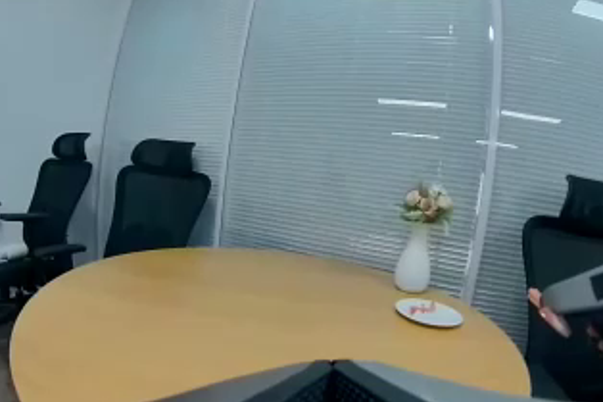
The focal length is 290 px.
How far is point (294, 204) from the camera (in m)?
1.208
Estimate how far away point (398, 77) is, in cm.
104.3
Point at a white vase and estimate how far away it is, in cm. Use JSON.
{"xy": [415, 258], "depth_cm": 78.9}
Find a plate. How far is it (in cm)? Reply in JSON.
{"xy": [419, 310], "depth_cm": 63.9}
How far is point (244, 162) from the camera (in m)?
1.280
